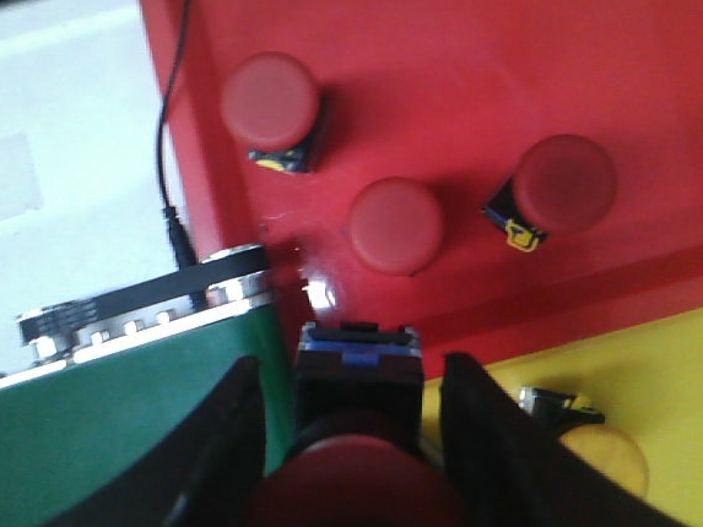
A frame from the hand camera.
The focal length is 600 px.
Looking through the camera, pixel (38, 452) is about 24.3 centimeters away.
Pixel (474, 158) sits 30.4 centimeters from the camera.
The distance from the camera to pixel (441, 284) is 30.3 centimeters.
